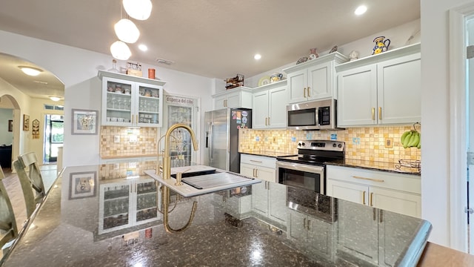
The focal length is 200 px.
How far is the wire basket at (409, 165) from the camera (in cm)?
209.0
